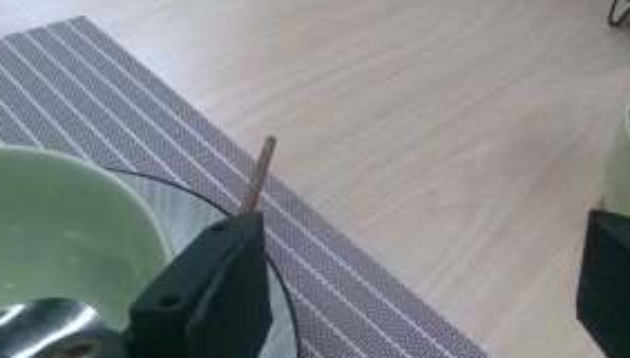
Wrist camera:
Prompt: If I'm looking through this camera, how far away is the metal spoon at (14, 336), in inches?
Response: The metal spoon at (14, 336) sits about 6.4 inches away.

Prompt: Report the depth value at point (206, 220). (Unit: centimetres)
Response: Close to 20.0 centimetres.

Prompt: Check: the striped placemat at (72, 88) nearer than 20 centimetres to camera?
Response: No

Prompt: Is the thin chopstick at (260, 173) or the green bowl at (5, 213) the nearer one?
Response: Looks like the green bowl.

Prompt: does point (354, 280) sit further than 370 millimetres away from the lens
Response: No

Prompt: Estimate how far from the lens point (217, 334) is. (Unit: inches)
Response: It's roughly 3.0 inches from the lens.

